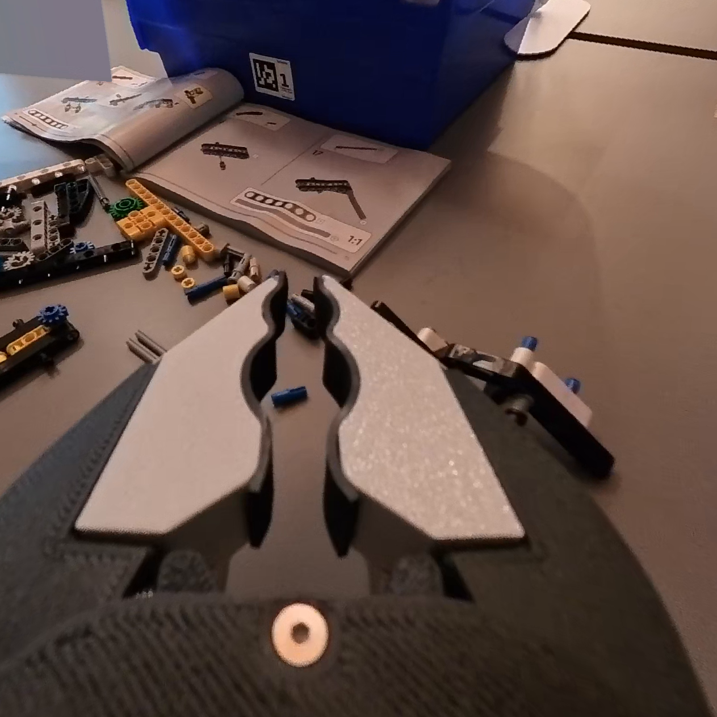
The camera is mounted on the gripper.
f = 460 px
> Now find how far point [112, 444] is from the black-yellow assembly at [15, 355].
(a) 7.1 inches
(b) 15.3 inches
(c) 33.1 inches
(a) 7.1 inches
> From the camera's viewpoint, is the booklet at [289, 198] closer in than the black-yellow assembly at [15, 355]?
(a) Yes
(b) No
(b) No
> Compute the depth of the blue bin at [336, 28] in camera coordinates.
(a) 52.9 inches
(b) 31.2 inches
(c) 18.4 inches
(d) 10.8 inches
(d) 10.8 inches
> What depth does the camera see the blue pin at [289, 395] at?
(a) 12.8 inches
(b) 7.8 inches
(b) 7.8 inches
